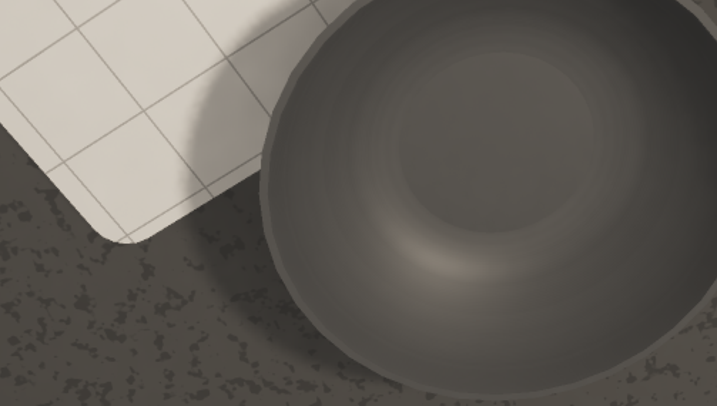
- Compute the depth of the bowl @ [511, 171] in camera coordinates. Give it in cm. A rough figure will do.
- 41 cm
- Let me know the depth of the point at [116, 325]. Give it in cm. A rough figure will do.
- 44 cm
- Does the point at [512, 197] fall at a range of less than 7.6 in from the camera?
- nope
